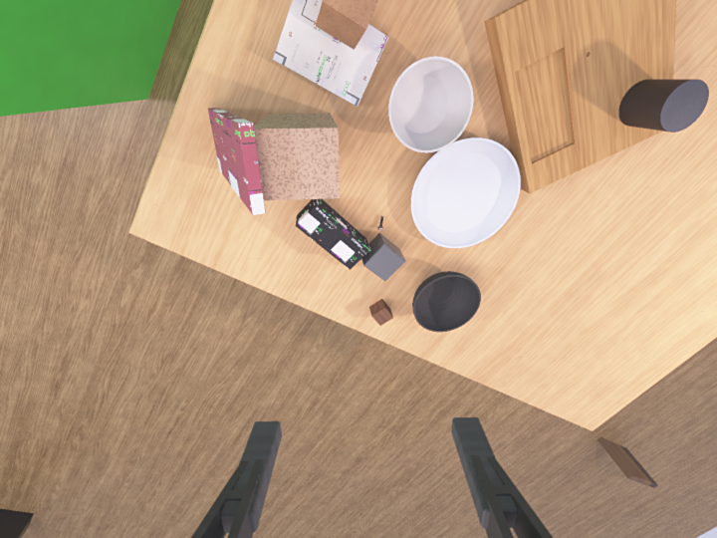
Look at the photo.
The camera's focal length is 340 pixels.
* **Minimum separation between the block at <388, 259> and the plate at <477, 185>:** 3.7 cm
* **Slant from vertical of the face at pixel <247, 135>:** 69°
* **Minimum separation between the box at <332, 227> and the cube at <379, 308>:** 9.1 cm
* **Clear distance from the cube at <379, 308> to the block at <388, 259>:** 5.4 cm
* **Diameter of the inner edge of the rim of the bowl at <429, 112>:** 8.7 cm
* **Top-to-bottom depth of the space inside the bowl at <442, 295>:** 3.9 cm
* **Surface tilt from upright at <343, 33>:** 16°
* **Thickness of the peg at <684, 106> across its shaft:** 5.0 cm
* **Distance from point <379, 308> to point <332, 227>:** 15.7 cm
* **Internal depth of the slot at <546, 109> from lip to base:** 0.5 cm
